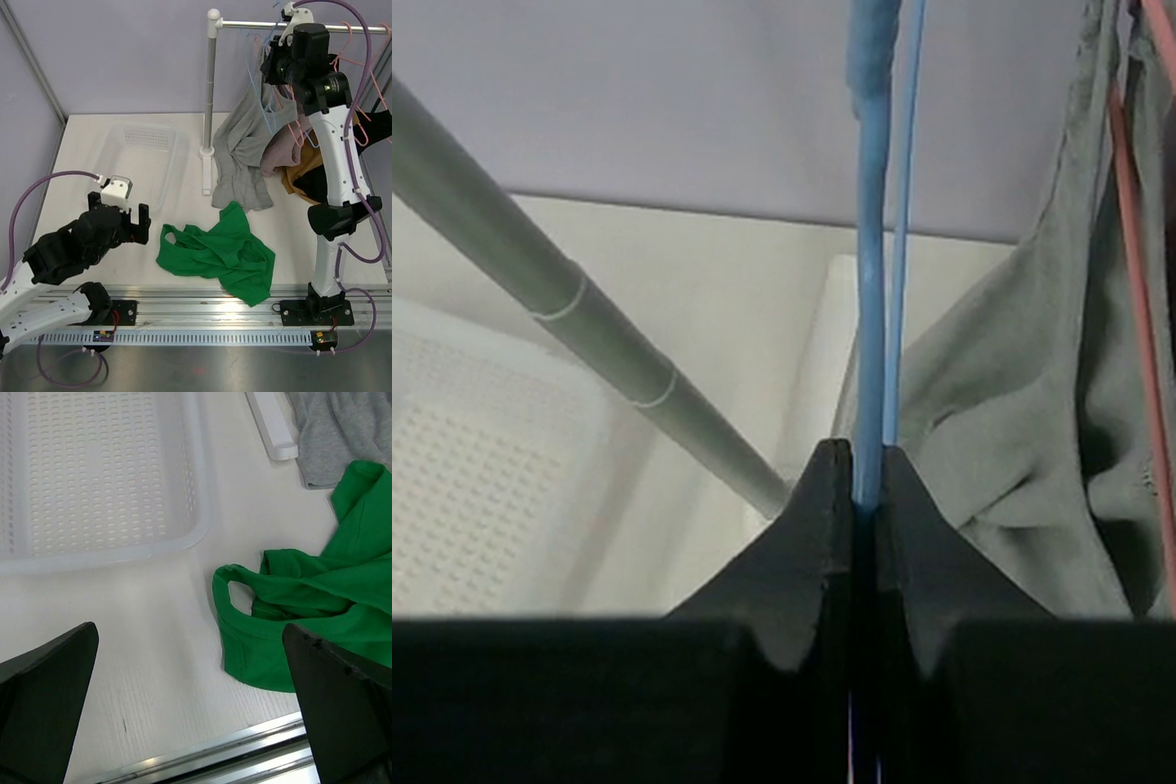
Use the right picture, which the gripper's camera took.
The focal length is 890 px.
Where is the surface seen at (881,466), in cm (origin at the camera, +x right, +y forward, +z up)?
(1.4, 12.8, -1.1)

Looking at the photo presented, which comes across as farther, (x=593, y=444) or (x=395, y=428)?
(x=395, y=428)

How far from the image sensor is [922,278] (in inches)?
24.64

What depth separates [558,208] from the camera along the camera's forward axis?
73.4cm

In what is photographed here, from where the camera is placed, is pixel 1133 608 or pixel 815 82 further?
pixel 815 82

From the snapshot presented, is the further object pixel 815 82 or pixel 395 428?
pixel 395 428

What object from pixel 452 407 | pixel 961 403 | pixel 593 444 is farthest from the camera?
pixel 452 407

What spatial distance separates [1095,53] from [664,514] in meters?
0.440

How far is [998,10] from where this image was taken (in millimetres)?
410

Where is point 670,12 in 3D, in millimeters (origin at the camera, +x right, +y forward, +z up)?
(-61, 475, 204)

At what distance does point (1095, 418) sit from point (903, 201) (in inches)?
11.91

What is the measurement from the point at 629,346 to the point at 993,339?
0.207m

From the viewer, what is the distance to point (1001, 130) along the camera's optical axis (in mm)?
499

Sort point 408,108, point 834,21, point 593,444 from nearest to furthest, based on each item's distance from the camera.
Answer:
point 408,108
point 834,21
point 593,444

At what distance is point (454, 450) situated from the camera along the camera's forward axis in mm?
669

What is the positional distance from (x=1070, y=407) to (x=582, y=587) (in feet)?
1.285

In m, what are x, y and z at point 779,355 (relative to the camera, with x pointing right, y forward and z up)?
(-0.002, 0.635, 0.026)

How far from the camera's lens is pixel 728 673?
0.037m

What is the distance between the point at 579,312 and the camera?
0.285 metres

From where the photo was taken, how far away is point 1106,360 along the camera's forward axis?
0.307 m

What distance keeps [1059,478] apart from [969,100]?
236 millimetres

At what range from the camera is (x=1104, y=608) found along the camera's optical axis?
0.986 feet

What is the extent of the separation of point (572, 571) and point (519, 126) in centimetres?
31.3
